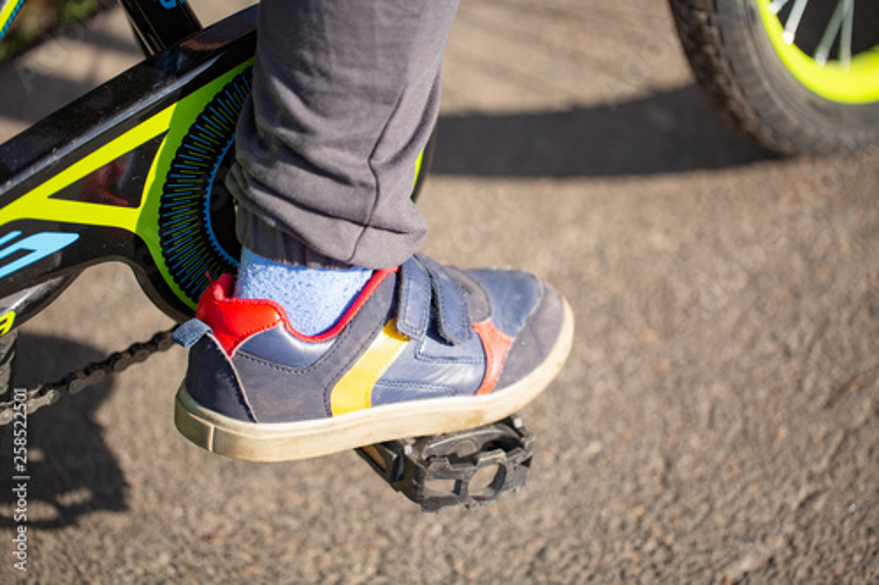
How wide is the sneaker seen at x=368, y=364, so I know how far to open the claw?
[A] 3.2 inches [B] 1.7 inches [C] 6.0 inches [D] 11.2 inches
A
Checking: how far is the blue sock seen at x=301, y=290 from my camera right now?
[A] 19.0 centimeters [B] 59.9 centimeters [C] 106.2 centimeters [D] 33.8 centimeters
B
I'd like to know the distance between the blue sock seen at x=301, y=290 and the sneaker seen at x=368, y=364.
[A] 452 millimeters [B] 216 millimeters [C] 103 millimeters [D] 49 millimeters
D
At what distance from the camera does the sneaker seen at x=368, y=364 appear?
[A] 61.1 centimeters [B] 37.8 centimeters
A
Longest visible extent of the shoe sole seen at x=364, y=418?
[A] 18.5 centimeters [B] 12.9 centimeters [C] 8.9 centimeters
A
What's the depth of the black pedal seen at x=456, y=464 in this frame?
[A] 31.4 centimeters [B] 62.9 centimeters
B
